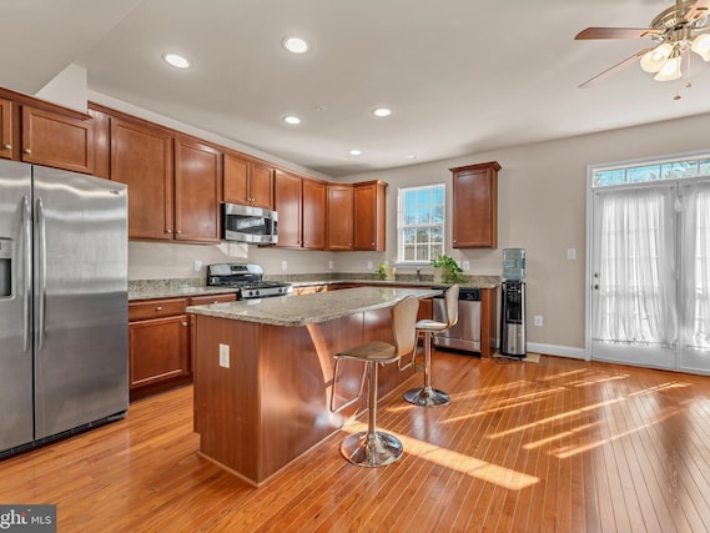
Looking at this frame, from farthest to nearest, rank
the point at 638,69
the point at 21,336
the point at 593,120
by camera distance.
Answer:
the point at 593,120 > the point at 638,69 > the point at 21,336

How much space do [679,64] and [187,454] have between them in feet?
12.5

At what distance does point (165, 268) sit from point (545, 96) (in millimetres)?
4125

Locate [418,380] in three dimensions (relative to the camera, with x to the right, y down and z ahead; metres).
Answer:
(0.65, 1.14, 3.44)

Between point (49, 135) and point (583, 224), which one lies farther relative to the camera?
point (583, 224)

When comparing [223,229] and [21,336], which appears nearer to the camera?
[21,336]

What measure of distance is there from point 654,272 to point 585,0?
10.2ft

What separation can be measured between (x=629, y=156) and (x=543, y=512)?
401 centimetres

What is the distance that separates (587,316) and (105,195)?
16.3 ft

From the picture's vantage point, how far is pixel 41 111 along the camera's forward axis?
2466mm

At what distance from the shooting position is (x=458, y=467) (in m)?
1.95

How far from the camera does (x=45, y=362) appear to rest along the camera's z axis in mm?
2281

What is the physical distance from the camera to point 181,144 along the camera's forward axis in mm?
3528

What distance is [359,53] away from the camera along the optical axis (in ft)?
8.26

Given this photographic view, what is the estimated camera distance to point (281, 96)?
10.5 feet

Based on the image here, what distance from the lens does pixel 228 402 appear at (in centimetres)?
194

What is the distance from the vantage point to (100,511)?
1675mm

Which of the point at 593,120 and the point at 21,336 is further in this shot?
the point at 593,120

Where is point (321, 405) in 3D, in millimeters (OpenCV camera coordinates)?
(-212, 894, 2236)

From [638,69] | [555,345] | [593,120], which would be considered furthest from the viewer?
[555,345]

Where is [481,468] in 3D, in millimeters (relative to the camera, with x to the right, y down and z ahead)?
(722, 1153, 1935)

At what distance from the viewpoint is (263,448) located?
1.84 metres

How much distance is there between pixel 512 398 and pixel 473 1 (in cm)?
292
